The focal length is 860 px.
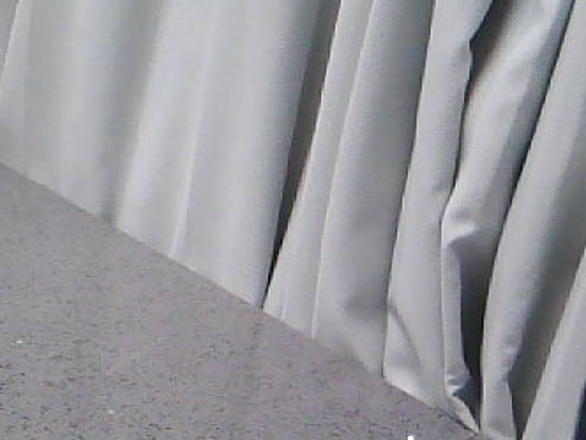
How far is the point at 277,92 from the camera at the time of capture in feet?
2.209

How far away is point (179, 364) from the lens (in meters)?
0.601

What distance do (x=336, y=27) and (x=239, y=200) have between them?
169mm

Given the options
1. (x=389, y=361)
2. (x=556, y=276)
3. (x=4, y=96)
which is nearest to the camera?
(x=556, y=276)

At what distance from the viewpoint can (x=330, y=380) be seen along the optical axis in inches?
24.61

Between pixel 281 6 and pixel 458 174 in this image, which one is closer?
pixel 458 174

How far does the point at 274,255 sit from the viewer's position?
28.25 inches

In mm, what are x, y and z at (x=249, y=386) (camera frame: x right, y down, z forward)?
(-30, 113, 596)

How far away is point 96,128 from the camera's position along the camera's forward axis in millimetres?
811

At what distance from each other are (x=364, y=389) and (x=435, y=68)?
0.233 meters

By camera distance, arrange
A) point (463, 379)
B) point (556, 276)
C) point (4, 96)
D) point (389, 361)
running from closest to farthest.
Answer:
point (556, 276) < point (463, 379) < point (389, 361) < point (4, 96)

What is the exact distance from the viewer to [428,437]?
58.4 cm

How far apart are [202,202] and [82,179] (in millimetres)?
161

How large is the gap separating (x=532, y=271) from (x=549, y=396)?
82 mm

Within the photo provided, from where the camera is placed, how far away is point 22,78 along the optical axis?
2.793ft

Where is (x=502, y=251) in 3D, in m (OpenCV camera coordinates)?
(0.135, 0.020, 0.557)

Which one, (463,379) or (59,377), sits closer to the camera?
(59,377)

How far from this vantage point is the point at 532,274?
0.548 metres

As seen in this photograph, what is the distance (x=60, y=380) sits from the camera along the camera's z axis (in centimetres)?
55.1

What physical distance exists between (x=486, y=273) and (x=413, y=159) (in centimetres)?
9.1

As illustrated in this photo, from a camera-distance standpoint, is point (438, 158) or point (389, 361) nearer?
point (438, 158)

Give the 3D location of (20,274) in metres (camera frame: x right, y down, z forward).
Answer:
(-0.212, 0.042, 0.677)

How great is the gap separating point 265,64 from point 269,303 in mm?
194
